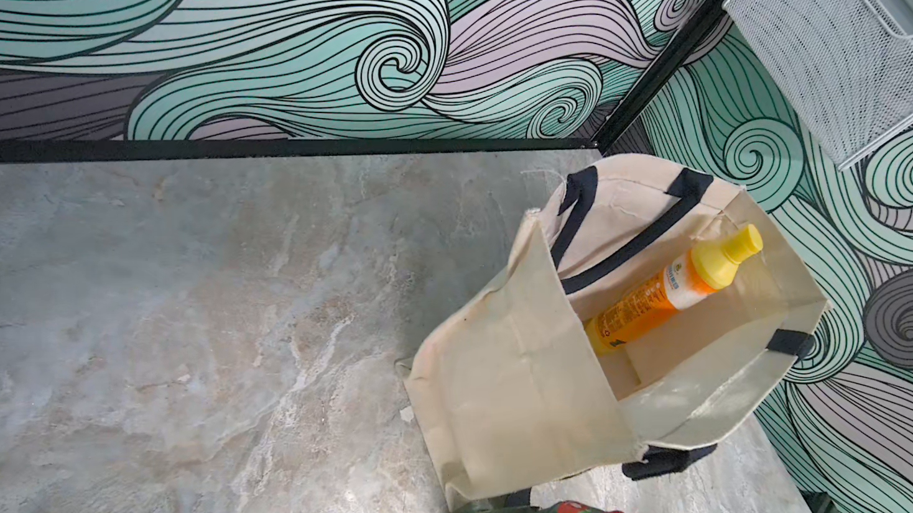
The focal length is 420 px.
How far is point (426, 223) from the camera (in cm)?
53.8
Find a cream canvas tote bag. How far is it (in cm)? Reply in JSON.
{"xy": [517, 383], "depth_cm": 28.3}
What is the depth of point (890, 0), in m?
0.490
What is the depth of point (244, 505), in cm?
33.0
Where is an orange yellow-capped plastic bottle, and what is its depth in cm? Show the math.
Pixel: (666, 293)
Edge pixels: (663, 270), (687, 307)
Size in the image = √((687 - 663)² + (307 - 270)²) = 44 px
True size ≈ 4.8 cm
Distance = focal length · true size / size in the image = 420 · 4.8 / 44 = 45.8 cm
